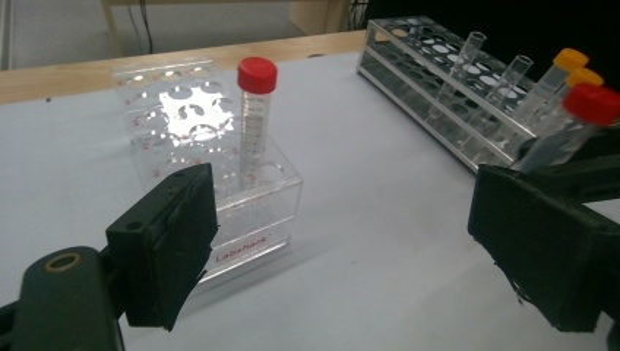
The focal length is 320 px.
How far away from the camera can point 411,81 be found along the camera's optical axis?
366 millimetres

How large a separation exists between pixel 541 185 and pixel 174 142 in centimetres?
18.8

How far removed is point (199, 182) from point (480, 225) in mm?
82

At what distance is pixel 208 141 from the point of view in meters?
0.205

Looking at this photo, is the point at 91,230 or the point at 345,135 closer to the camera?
the point at 91,230

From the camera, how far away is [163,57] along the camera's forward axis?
430 mm

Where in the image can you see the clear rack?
[220,190]

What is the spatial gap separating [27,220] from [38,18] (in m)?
2.191

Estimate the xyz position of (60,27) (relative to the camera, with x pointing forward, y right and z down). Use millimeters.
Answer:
(1714, -1357, -809)

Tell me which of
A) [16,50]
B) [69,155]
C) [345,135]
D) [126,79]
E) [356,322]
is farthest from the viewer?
[16,50]

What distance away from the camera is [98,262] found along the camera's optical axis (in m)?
0.061

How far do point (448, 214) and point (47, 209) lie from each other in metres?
0.324

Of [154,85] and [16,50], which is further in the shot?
[16,50]

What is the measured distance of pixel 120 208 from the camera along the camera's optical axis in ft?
0.786

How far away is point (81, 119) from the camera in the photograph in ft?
0.978

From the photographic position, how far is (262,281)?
218mm

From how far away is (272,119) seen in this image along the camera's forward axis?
0.343 m

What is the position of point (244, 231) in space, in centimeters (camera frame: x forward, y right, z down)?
(19.9, -4.1, 3.5)
